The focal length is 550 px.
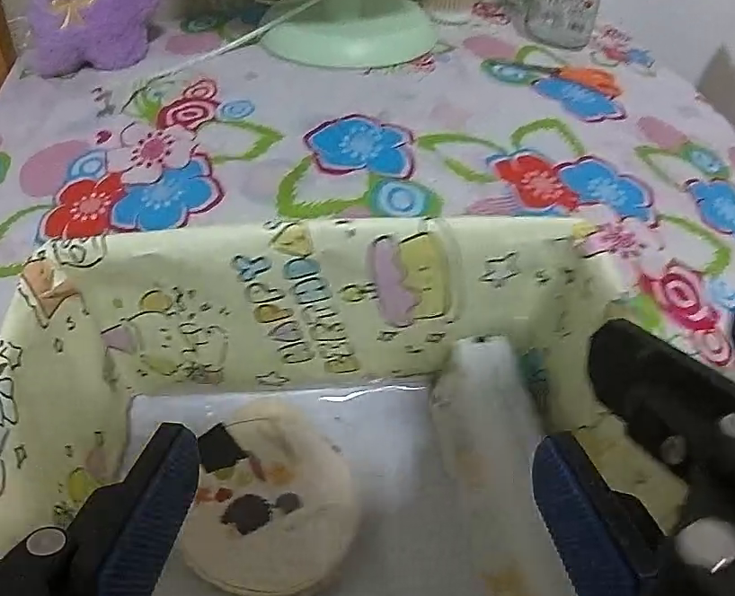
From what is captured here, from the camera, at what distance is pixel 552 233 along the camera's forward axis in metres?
0.186

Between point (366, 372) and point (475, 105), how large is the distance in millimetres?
280

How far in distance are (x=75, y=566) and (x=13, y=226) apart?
315mm

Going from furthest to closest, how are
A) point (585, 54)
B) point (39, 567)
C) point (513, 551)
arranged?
point (585, 54)
point (513, 551)
point (39, 567)

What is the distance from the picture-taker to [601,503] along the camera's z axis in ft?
0.268

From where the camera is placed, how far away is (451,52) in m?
0.481

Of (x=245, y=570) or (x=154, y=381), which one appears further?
(x=154, y=381)

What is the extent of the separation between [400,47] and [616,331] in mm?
421

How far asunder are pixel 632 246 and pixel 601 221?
0.027 m

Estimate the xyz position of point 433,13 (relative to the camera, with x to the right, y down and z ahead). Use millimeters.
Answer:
(71, -304, 534)

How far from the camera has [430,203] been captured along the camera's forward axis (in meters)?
0.334

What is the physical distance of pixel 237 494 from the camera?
0.195 meters

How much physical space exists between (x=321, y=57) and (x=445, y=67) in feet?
0.360

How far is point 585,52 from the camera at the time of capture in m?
0.520

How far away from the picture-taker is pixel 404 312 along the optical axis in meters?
0.202

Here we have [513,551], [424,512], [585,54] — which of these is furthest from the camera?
[585,54]

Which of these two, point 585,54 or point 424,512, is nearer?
point 424,512

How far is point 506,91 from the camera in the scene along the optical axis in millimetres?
438

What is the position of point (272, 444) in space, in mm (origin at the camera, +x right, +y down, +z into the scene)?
(-37, 58, 210)

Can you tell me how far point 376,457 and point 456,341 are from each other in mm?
57

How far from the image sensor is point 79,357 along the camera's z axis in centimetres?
17.6

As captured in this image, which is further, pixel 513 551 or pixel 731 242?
pixel 731 242

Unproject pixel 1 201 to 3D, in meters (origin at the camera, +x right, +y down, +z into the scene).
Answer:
(-0.255, -0.066, 0.321)
